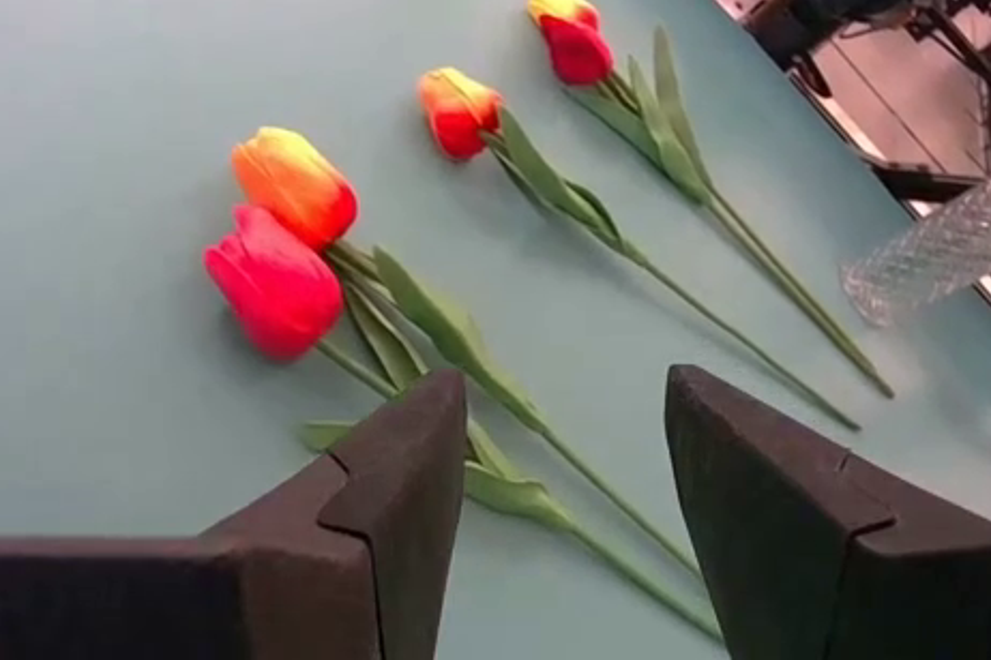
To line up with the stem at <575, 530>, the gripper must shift right.
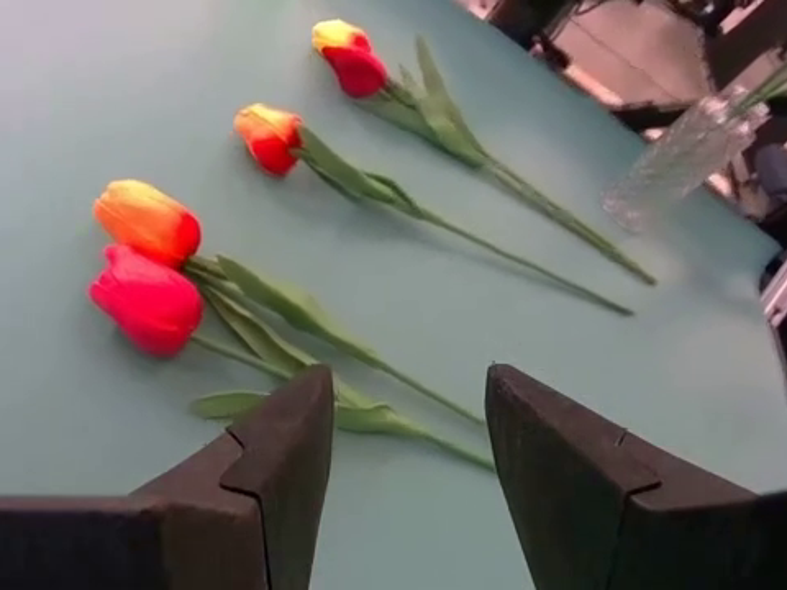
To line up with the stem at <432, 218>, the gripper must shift right.
